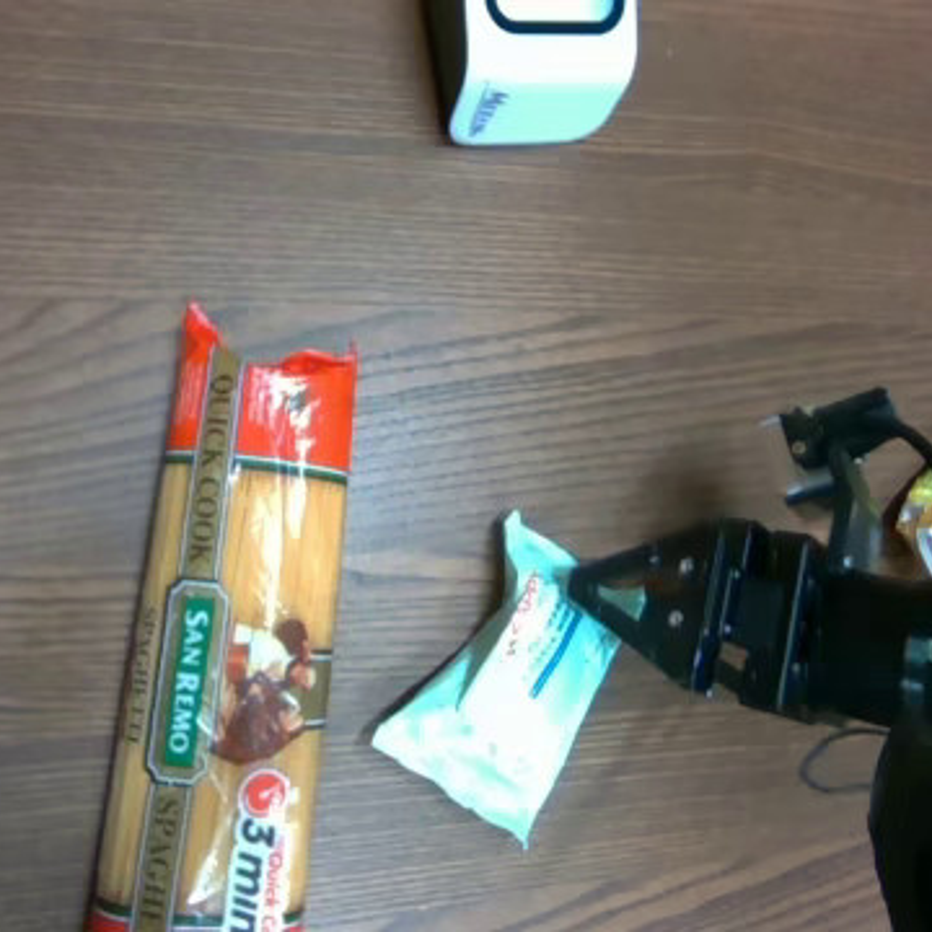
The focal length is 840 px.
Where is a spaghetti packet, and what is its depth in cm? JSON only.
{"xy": [210, 811], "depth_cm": 32.8}
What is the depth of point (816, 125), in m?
0.51
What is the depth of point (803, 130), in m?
0.51
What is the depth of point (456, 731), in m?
0.36
